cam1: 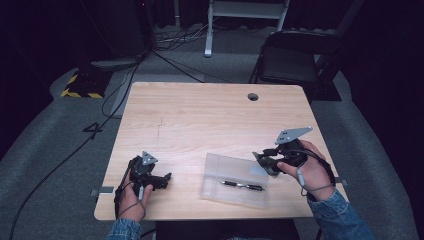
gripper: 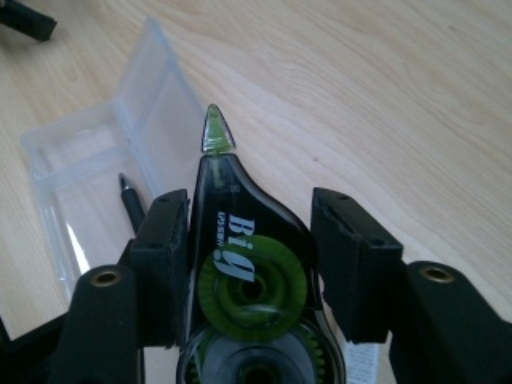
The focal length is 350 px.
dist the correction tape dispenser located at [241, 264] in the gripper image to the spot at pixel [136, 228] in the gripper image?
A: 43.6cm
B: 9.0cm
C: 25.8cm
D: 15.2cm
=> D
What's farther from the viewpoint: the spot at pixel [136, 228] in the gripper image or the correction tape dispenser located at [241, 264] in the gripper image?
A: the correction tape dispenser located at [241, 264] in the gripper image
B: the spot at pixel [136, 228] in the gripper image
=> B
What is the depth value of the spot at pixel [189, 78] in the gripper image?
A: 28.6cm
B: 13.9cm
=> A
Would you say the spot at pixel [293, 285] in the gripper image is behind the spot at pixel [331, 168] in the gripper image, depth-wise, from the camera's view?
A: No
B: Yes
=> A
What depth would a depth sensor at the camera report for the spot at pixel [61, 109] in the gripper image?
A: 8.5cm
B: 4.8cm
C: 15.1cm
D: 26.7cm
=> D
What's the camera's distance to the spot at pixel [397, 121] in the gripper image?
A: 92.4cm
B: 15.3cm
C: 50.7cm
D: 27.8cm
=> D
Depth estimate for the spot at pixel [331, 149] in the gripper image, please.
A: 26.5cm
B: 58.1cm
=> A
